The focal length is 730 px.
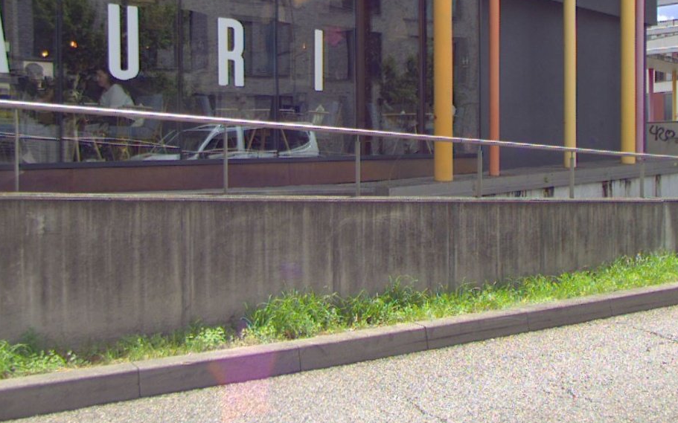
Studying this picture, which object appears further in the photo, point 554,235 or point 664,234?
point 664,234

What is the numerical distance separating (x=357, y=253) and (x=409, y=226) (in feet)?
1.82

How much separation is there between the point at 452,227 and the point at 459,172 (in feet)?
16.4

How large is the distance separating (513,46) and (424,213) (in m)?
8.69

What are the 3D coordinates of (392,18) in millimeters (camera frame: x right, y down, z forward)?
(928, -3233, 12567)

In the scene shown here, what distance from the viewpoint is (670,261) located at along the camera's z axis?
25.9ft

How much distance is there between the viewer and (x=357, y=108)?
479 inches

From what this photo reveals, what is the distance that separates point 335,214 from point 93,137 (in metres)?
4.31

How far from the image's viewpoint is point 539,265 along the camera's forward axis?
7.32m

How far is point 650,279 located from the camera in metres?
6.68

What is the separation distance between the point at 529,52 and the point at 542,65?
1.65 feet

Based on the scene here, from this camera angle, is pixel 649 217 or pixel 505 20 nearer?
pixel 649 217

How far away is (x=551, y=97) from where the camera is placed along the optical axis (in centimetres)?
1501

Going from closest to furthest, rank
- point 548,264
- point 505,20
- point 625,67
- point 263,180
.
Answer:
point 548,264 → point 263,180 → point 505,20 → point 625,67

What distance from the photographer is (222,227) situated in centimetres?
518

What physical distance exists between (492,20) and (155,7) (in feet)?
17.8

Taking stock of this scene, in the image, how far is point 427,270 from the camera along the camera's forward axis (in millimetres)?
6361

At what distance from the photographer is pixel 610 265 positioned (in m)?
7.40

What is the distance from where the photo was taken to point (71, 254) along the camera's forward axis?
4600 mm

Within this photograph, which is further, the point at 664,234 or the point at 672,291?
the point at 664,234

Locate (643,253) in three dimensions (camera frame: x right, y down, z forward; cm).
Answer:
(320, 42, 793)

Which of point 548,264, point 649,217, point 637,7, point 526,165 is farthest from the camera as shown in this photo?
point 637,7

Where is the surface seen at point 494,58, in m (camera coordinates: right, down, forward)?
(2.91, -2.76, 13.67)
